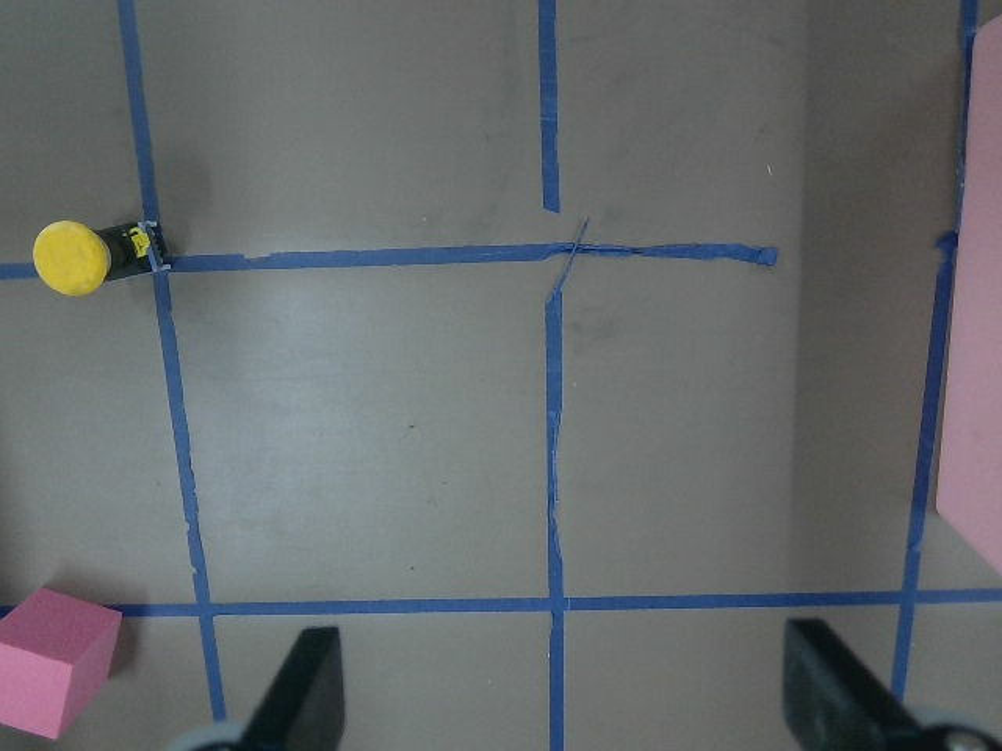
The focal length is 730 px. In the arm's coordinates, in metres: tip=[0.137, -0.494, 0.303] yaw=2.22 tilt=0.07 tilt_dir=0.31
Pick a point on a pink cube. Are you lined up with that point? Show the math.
Pink cube: at (57, 661)
Spot straight below the gripper: (537, 389)
Gap right in the image ≈ -0.301 m
Gap up in the image ≈ -0.155 m
Image right, in the arm's axes = (cos(yaw), sin(yaw)) = (cos(2.22), sin(2.22)) = (-0.605, 0.797)
Image up, in the arm's axes = (-sin(yaw), cos(yaw)) = (-0.797, -0.605)
Move = gap right × image right + gap up × image up = -0.301 × (-0.605, 0.797) + (-0.155) × (-0.797, -0.605) = (0.306, -0.146) m
Target = tip + move = (0.137, -0.494) + (0.306, -0.146) = (0.443, -0.640) m
Distance to move = √(0.306² + (-0.146)²) = 0.339 m
Lined up (within 0.02 m)? 0.339 ≥ 0.02, so no
